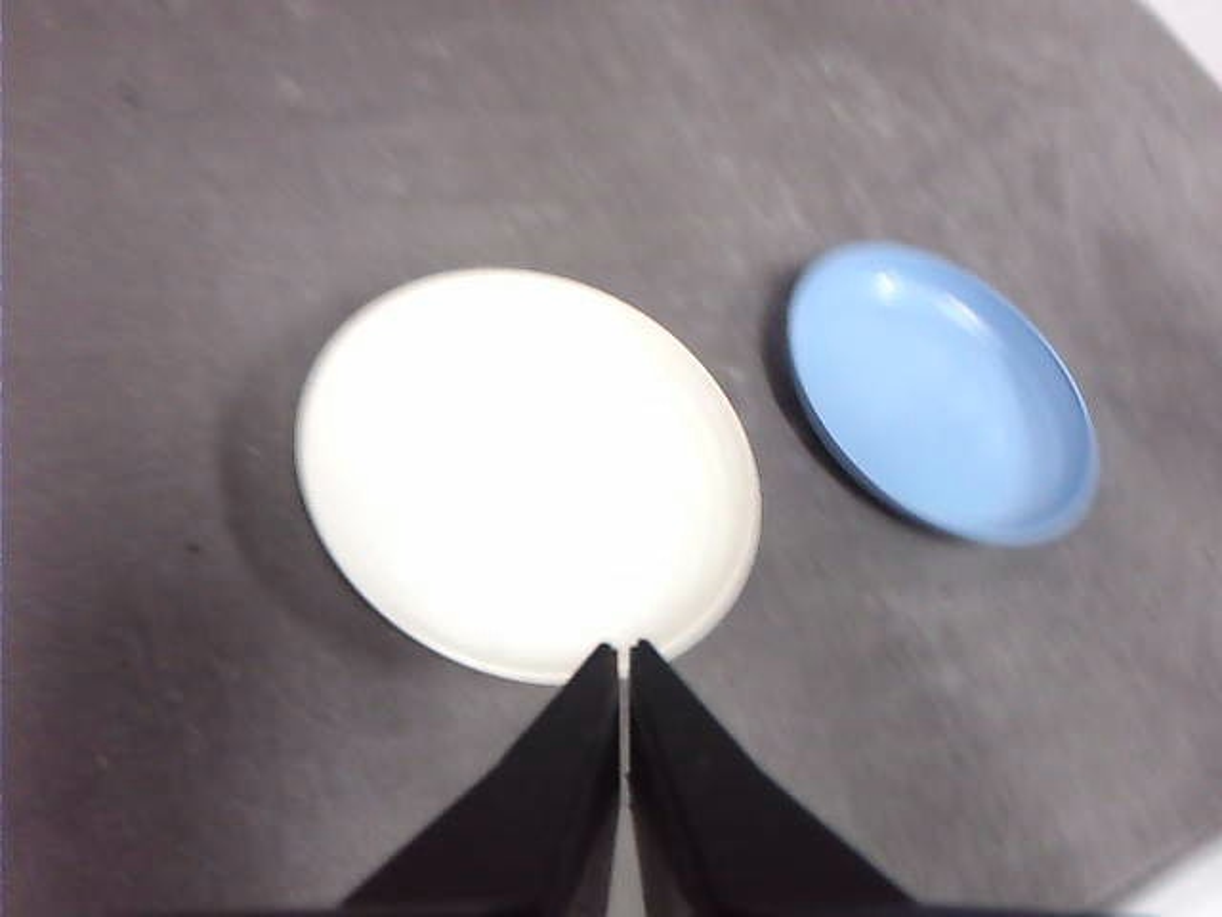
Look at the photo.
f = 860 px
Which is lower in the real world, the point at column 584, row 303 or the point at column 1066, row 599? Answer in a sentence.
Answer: Of the point at column 584, row 303 and the point at column 1066, row 599, the point at column 1066, row 599 is lower.
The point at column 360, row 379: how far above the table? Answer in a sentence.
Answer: Relative to the table, the height of the point at column 360, row 379 is 1.8 cm.
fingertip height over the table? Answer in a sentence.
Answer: The fingertips are 22.2 cm off the table.
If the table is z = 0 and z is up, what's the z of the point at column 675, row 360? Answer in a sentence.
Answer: Measured up from the table, the point at column 675, row 360 is at 2.0 cm.
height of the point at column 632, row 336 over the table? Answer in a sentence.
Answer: Relative to the table, the height of the point at column 632, row 336 is 1.8 cm.
